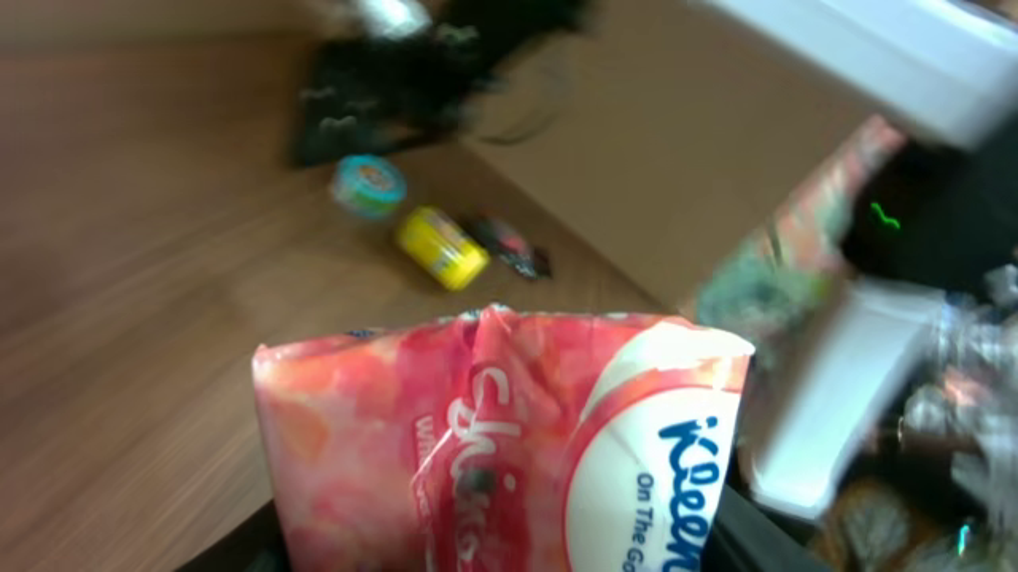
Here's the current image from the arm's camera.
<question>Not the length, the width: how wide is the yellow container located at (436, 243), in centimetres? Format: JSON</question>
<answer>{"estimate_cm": 6.0}</answer>
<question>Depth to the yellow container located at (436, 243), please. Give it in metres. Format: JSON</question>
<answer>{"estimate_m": 0.559}</answer>
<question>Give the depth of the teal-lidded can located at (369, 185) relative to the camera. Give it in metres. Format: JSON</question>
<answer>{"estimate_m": 0.576}</answer>
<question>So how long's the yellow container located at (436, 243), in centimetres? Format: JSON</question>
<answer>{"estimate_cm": 9.7}</answer>
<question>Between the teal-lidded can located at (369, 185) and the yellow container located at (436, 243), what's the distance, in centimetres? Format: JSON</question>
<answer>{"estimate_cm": 10.4}</answer>
